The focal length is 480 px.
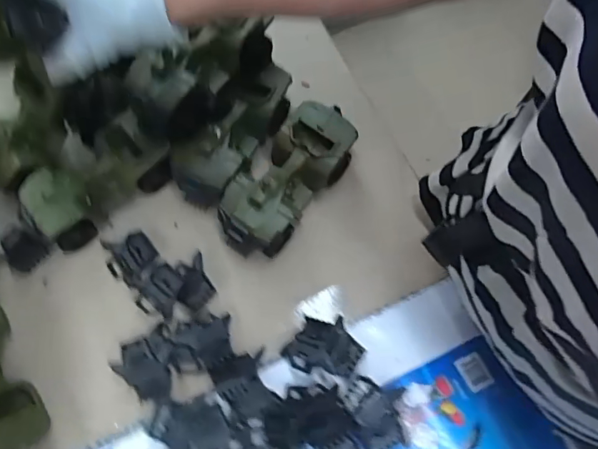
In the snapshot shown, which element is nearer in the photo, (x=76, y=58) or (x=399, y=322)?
(x=76, y=58)

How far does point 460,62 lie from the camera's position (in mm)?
1227

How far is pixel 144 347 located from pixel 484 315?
0.329m

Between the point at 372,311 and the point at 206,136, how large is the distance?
27.2cm

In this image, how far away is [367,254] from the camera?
0.569 meters

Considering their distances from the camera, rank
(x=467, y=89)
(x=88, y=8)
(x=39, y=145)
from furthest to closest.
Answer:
(x=467, y=89)
(x=39, y=145)
(x=88, y=8)

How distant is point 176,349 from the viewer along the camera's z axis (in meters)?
0.502

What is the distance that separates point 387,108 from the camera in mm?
1304

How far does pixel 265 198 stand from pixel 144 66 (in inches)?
7.09

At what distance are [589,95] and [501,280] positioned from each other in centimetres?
21.0

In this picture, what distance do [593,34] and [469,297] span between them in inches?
10.66

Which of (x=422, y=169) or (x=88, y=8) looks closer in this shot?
(x=88, y=8)

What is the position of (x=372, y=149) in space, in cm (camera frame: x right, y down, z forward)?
(8.8, -9.1, 58.3)

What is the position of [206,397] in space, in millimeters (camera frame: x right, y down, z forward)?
(-95, 177, 486)

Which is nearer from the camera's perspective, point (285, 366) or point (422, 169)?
point (285, 366)

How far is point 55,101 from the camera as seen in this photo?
0.502m

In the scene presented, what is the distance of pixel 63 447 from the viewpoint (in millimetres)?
487

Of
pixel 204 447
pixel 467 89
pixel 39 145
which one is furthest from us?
pixel 467 89

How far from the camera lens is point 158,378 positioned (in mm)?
481

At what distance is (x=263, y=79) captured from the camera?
0.565 m

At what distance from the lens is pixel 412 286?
556 mm

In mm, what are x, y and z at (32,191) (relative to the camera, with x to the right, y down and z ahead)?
(-290, -36, 507)

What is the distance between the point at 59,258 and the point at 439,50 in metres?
1.013
